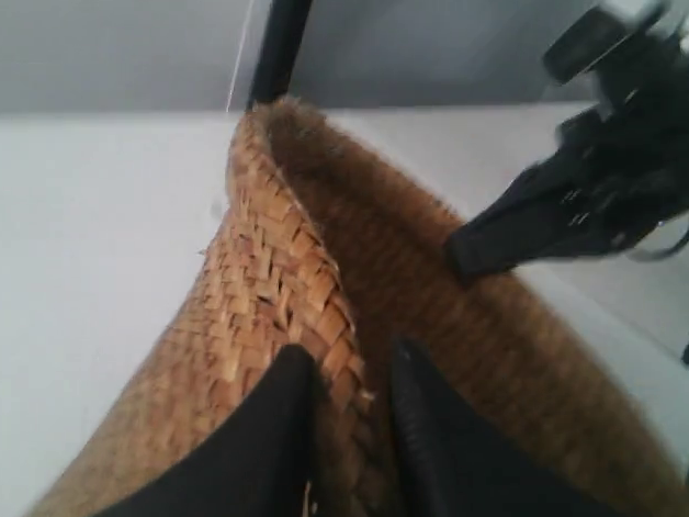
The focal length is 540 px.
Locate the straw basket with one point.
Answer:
(268,268)

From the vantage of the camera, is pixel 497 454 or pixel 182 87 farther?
pixel 182 87

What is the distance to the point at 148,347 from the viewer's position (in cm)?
49.7

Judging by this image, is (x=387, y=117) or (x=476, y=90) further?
(x=476, y=90)

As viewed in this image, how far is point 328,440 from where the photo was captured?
0.312 feet

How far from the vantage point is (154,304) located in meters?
0.539

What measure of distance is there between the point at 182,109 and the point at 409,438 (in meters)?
0.843

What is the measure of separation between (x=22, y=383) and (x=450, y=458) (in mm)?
454

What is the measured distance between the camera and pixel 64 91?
731 mm

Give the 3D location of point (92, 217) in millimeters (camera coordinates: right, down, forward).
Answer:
(-287, -47, 617)

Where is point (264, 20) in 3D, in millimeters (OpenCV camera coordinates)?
(-123, -369, 824)

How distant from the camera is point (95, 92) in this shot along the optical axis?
75.2 centimetres

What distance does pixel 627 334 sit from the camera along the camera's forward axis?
0.613 m

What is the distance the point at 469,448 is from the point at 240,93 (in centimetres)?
87.3

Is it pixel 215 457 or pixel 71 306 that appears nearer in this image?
pixel 215 457

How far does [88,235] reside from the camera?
1.941 feet

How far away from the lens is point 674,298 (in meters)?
0.703

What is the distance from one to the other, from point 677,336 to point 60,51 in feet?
2.739
